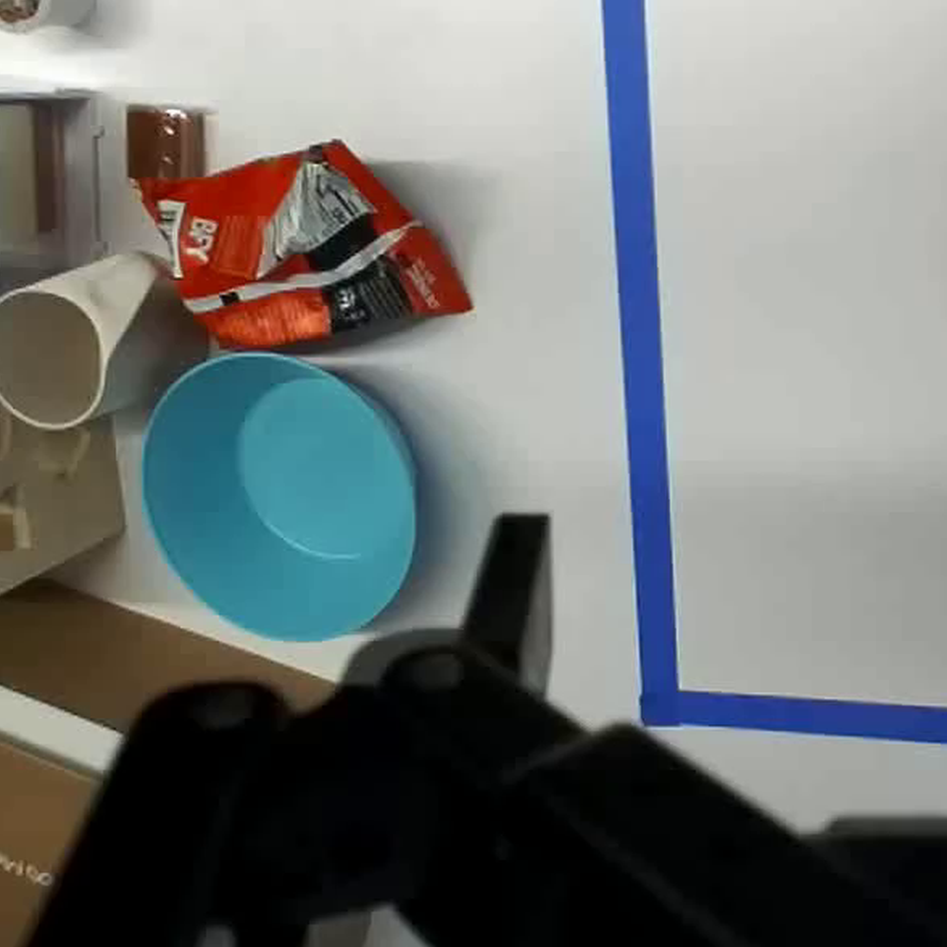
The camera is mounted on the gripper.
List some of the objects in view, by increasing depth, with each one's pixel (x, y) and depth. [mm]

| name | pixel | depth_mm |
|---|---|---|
| red snack bag | [271, 252] | 649 |
| blue bowl | [281, 495] | 760 |

